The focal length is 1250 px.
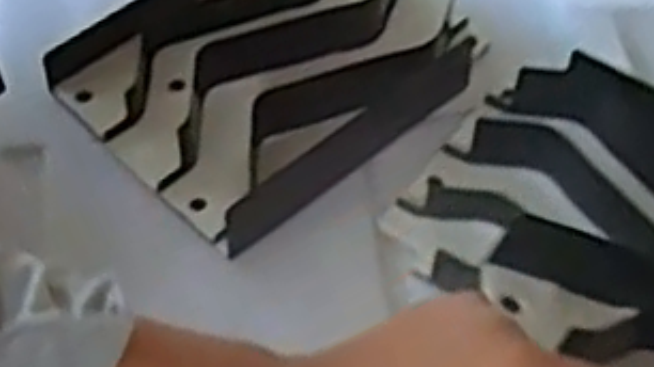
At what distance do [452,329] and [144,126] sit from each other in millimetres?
458

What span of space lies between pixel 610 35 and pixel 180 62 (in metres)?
0.31

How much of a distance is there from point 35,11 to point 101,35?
13.7 cm

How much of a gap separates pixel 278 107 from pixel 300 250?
0.310 ft

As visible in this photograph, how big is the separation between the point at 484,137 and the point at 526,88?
0.05 metres

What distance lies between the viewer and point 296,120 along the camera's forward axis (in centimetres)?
81.3

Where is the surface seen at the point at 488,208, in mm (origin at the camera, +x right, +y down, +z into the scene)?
(102, 16, 787)

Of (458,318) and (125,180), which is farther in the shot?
(125,180)

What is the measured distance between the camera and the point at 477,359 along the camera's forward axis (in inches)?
15.49

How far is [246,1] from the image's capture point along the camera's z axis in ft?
2.87

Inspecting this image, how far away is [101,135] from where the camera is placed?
0.83 m

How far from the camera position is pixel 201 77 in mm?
842

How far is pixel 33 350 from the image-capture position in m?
0.37

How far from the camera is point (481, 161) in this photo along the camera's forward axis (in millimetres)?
808

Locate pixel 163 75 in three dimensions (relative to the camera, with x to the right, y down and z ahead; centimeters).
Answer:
(-10.9, -7.2, 84.9)

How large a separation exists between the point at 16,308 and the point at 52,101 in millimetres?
480

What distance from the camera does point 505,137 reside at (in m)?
0.81

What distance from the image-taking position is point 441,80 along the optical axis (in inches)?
32.88

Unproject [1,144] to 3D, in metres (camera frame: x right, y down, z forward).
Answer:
(-0.212, -0.025, 0.828)
